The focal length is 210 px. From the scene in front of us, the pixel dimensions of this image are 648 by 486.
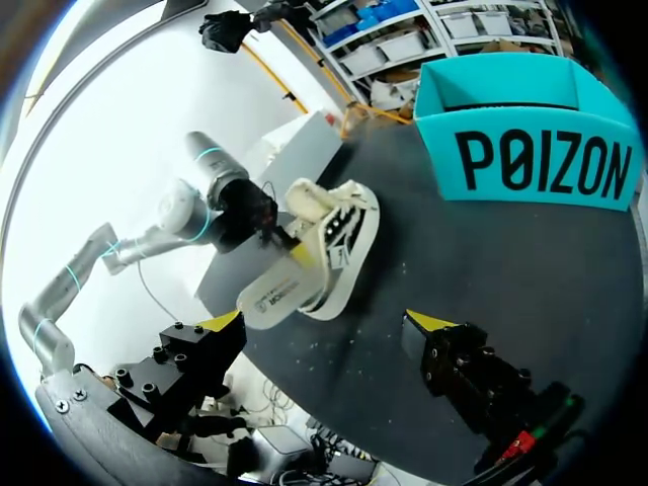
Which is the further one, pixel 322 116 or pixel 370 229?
pixel 322 116

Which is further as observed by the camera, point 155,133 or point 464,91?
point 155,133

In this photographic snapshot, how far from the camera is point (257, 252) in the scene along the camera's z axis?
579mm

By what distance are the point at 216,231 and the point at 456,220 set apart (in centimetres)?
35.5

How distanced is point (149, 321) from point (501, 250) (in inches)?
77.62

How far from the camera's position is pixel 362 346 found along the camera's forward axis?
0.267 meters

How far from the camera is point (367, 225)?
13.79 inches

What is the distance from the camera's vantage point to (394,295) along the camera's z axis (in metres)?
0.285

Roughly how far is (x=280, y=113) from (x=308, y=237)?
1989 mm

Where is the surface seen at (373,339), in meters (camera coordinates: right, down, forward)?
(0.065, 0.135, 0.265)

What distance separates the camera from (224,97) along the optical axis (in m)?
1.407

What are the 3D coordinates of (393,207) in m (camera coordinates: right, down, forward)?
(0.124, -0.061, 0.374)

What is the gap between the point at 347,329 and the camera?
29.7cm

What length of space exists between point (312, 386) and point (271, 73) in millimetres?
1726

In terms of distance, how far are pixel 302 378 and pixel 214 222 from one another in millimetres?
275

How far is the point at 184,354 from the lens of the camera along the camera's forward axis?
0.199 ft

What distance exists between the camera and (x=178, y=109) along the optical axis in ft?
3.858

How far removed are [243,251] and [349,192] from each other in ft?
1.385

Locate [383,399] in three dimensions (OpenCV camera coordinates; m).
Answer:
(0.073, 0.199, 0.207)

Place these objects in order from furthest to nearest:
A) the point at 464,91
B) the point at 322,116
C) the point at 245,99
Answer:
the point at 245,99 > the point at 322,116 > the point at 464,91

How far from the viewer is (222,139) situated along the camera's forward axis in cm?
149.5

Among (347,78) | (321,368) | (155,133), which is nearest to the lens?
(321,368)

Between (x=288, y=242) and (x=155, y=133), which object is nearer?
(x=288, y=242)
